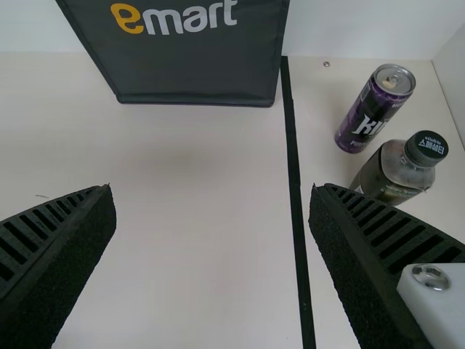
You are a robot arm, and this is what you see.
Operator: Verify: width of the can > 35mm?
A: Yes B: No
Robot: A: Yes
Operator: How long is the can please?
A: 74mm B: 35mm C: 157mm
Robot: C: 157mm
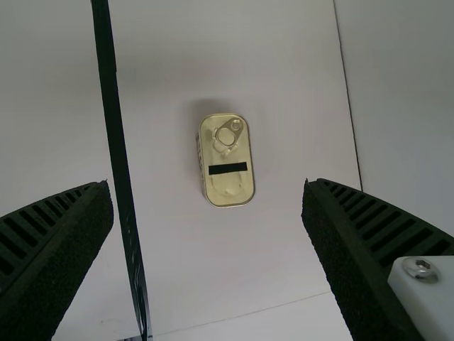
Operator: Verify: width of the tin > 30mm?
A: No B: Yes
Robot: B: Yes
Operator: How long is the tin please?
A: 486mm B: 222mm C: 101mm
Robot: C: 101mm
